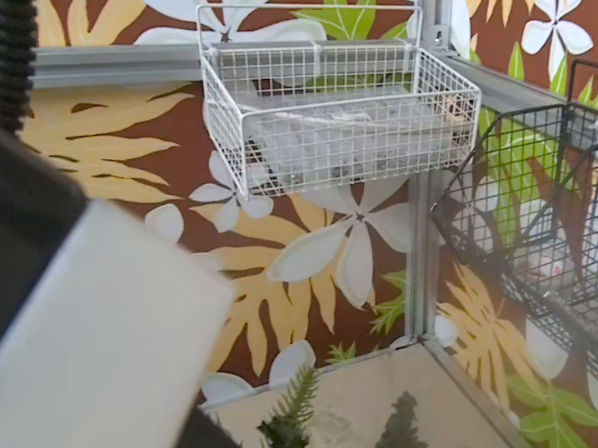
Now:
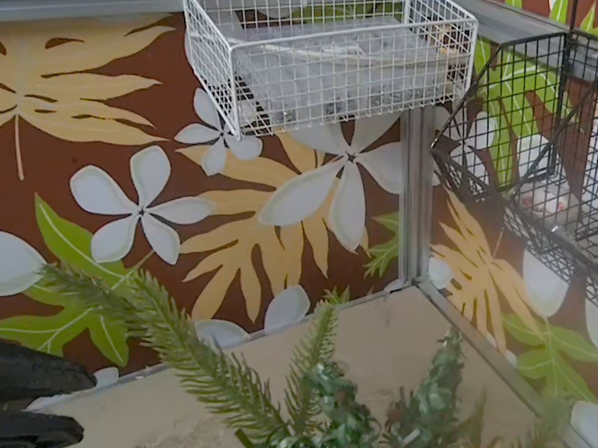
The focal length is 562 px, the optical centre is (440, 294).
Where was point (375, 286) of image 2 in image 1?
[381, 343]
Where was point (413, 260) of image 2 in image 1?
[420, 317]
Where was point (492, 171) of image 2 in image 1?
[496, 233]
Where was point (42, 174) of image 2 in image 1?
hidden
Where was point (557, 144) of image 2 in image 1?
[557, 209]
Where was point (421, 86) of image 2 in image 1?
[425, 151]
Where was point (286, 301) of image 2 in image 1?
[291, 355]
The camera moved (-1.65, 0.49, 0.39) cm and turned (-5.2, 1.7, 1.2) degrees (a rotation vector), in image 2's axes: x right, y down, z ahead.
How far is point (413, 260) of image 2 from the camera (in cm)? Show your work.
In image 1: (420, 317)
Lens distortion: small
Corrected for the turn = (420, 317) rotated by (5.2, -1.7, -1.2) degrees = (403, 267)
Parallax in x = 403 - 413 = -10 px
Pixels from centre = 403 - 440 = -37 px
Depth = (focal length * move right - pixels from centre * move ahead) / parallax = (562 * (-1.65) - (-37) * 0.39) / (-10) = (-927.3 - (-14.43)) / (-10) = -912.87 / (-10) = 91.3 cm
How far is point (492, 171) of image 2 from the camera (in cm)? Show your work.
In image 1: (496, 233)
Lens distortion: small, but non-square pixels can throw off triangulation
Estimated depth ≈ 70.3 cm
